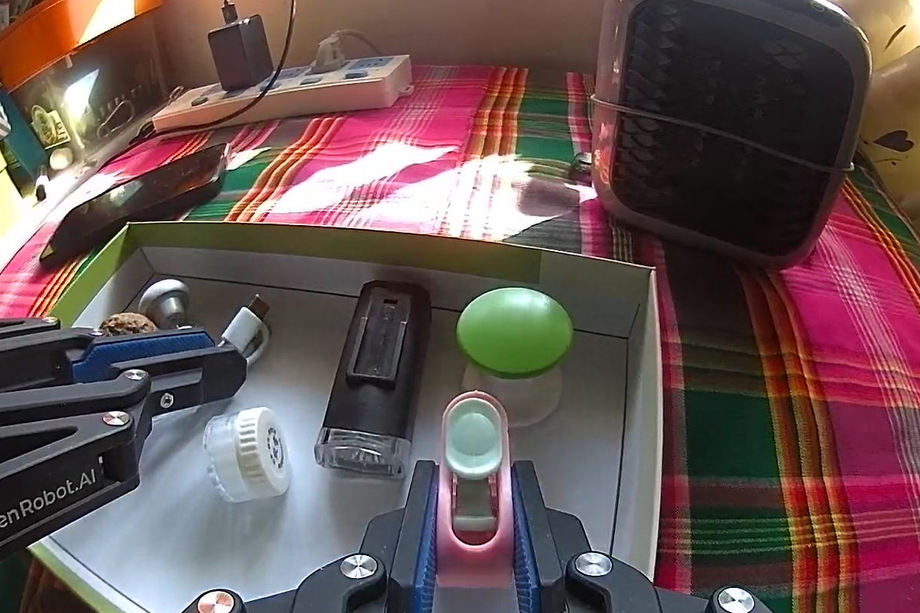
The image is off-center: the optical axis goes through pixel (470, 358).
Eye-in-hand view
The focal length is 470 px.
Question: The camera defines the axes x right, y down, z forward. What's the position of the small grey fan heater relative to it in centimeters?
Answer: (10.0, -10.3, 13.5)

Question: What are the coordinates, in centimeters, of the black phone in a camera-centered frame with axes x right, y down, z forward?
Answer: (-18.5, -11.6, 25.4)

